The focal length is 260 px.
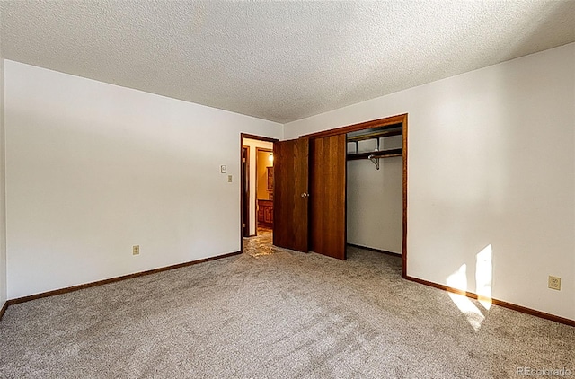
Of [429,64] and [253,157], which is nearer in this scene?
[429,64]

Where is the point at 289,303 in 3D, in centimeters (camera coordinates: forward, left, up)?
(252, -2, -110)

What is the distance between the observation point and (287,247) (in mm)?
4715

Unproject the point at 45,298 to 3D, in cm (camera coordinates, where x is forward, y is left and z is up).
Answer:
(260, 241, -109)

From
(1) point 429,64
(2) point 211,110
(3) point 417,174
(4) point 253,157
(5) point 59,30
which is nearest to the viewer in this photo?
(5) point 59,30

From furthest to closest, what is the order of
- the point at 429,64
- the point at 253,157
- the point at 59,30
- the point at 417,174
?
1. the point at 253,157
2. the point at 417,174
3. the point at 429,64
4. the point at 59,30

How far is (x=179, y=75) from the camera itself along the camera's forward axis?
2818 mm

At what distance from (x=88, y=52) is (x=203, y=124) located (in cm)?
169

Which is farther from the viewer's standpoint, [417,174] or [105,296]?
[417,174]

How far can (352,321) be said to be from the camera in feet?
7.07

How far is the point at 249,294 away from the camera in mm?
2734

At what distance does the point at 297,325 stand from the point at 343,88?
264 cm

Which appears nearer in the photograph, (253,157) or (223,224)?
(223,224)

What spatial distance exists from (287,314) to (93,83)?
10.6 feet

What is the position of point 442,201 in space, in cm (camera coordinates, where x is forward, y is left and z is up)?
(293, -174, -14)

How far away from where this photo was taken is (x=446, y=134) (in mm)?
2881

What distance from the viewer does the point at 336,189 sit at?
4.07 m

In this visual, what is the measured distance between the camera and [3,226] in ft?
7.76

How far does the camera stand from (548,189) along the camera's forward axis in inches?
88.4

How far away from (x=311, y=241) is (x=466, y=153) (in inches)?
104

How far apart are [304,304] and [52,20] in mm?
3014

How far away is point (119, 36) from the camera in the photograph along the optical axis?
206cm

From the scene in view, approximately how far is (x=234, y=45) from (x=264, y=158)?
5266mm
